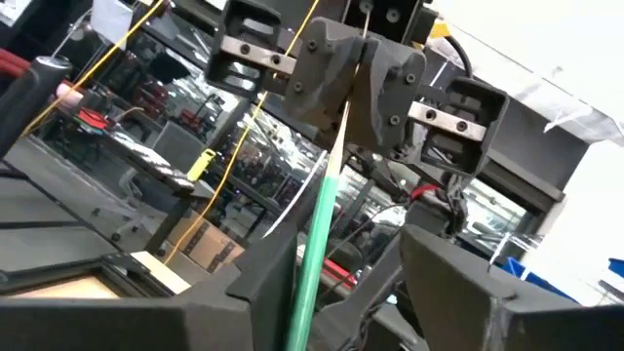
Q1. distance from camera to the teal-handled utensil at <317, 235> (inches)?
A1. 3.7

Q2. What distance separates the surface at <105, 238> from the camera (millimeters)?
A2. 2413

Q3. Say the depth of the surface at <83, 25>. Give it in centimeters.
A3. 331.9

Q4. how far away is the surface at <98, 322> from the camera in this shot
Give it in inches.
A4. 1.4

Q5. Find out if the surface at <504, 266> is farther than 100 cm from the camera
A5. Yes.

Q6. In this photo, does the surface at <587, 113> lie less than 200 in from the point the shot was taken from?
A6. Yes.

